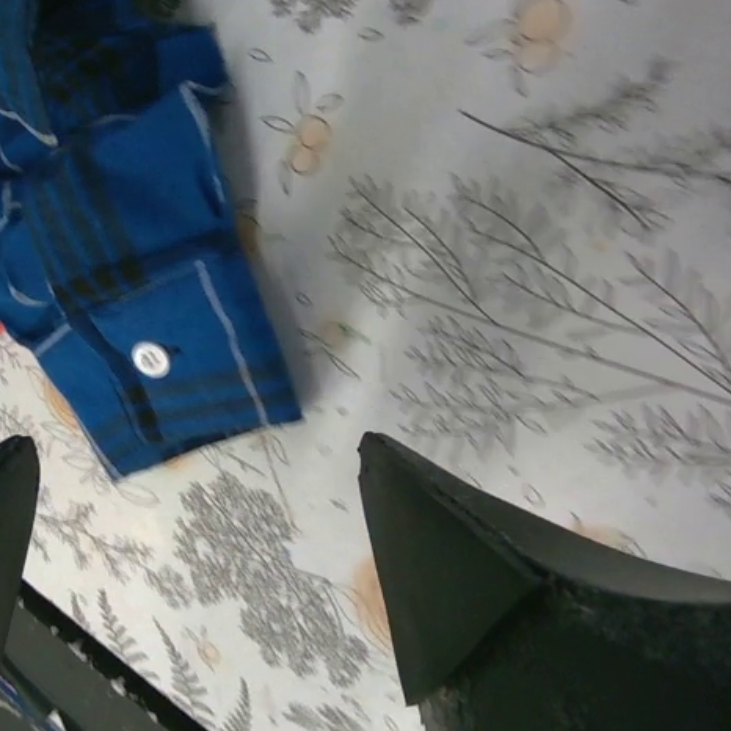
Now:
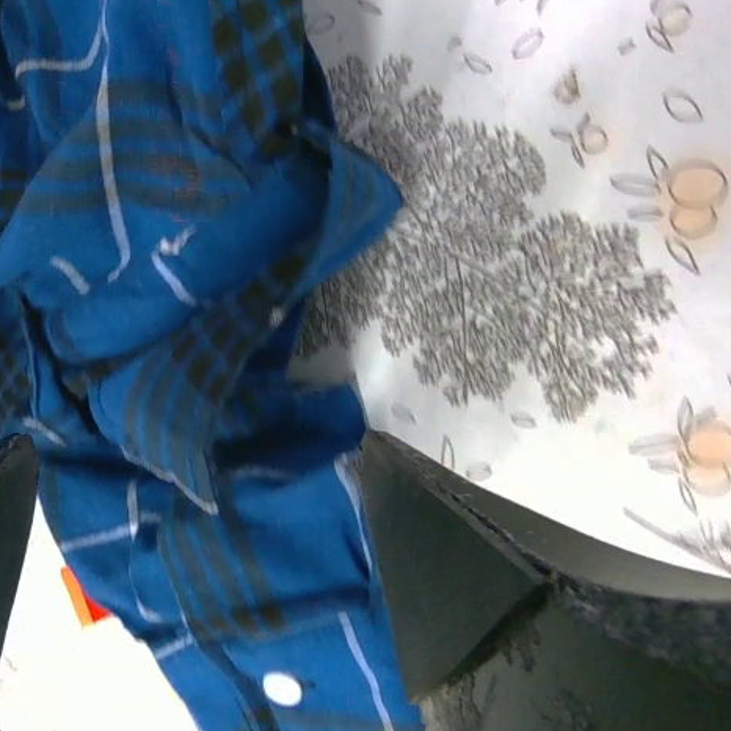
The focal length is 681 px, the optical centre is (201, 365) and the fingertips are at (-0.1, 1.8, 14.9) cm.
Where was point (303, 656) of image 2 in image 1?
[165, 315]
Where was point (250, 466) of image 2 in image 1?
[107, 116]
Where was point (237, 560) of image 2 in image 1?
[95, 214]
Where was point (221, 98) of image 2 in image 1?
out of view
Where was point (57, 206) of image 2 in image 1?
out of view
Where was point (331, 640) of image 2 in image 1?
[189, 290]
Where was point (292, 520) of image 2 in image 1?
[148, 167]
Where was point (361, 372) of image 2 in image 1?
[221, 17]
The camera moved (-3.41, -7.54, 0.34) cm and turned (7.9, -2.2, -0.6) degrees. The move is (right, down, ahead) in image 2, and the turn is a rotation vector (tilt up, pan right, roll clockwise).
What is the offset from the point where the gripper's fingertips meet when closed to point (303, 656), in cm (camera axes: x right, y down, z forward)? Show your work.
Match in image 1: (165, 315)
Lens distortion: small
With the camera's turn undone = (165, 315) rotated by (-7.9, 2.2, 0.6) degrees = (191, 409)
Disparity in y = 409 - 656 = -247 px
Pixels from centre = 409 - 365 = 44 px
Depth = (focal length * move down - pixels from centre * move ahead) / disparity = (681 * (-7.54) - 44 * 0.34) / (-247) = (-5134.74 - 14.96) / (-247) = -5149.7 / (-247) = 20.8 cm
Right of the camera = (x - centre x) * depth / focal length = (303 - 201) * 20.8 / 681 = 3.1 cm
Down from the camera = (y - centre y) * depth / focal length = (656 - 365) * 20.8 / 681 = 8.9 cm
From the fingertips = (right, down, depth) - fingertips = (3.1, 8.9, 20.8) - (-0.1, 1.8, 14.9) = (3.2, 7.1, 5.9) cm
Between the fingers? no
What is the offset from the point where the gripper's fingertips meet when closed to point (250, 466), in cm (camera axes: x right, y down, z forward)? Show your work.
Match in image 1: (107, 116)
Lens distortion: small
With the camera's turn undone = (107, 116) rotated by (-7.9, 2.2, 0.6) degrees = (139, 218)
Disparity in y = 218 - 466 = -248 px
Pixels from centre = 218 - 365 = -147 px
Depth = (focal length * move down - pixels from centre * move ahead) / disparity = (681 * (-7.54) - (-147) * 0.34) / (-248) = (-5134.74 - (-49.98)) / (-248) = -5084.76 / (-248) = 20.5 cm
Right of the camera = (x - centre x) * depth / focal length = (250 - 201) * 20.5 / 681 = 1.5 cm
Down from the camera = (y - centre y) * depth / focal length = (466 - 365) * 20.5 / 681 = 3.0 cm
From the fingertips = (right, down, depth) - fingertips = (1.5, 3.0, 20.5) - (-0.1, 1.8, 14.9) = (1.6, 1.2, 5.6) cm
Between the fingers? no
